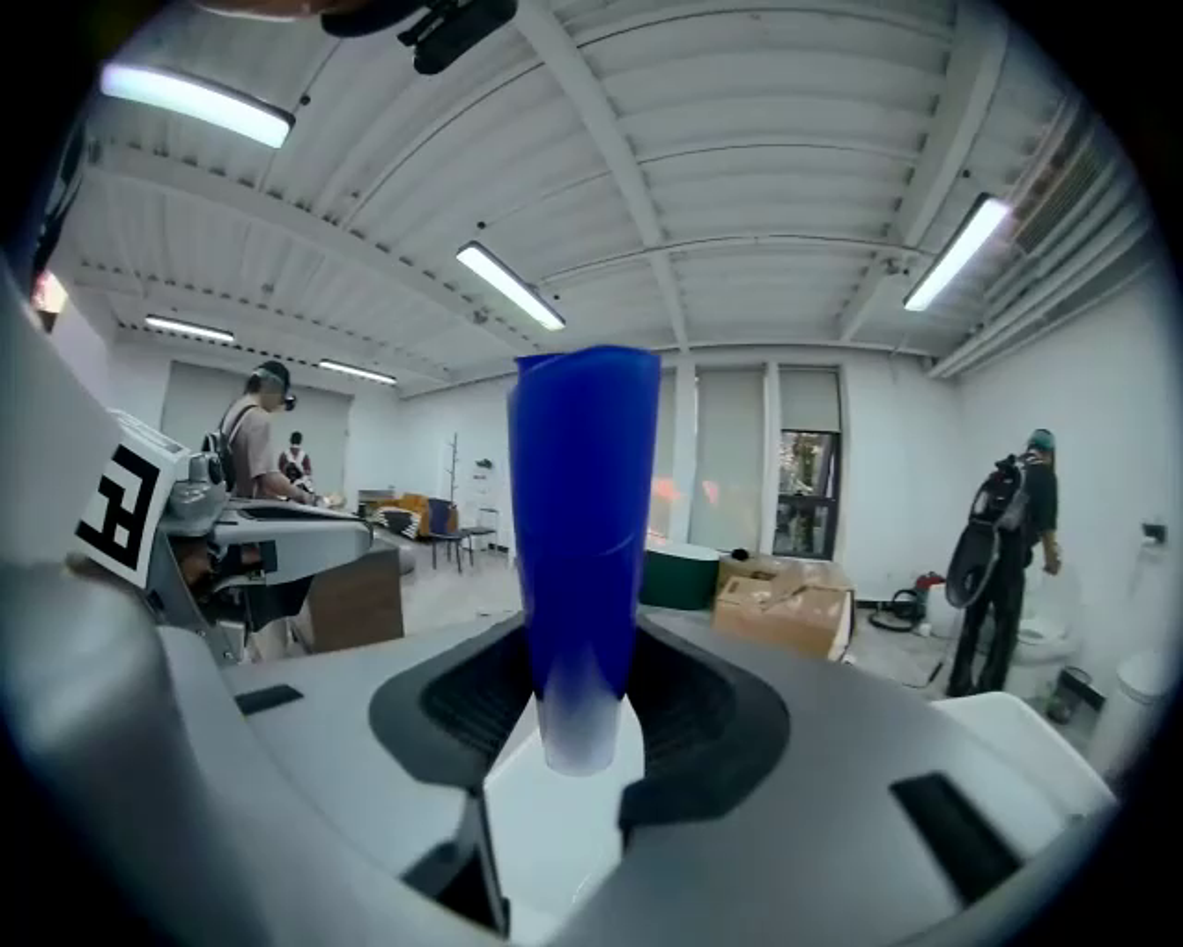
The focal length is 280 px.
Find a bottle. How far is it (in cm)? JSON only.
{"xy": [585, 539], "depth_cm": 6.0}
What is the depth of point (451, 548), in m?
3.88
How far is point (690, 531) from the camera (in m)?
3.04
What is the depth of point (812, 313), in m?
2.04
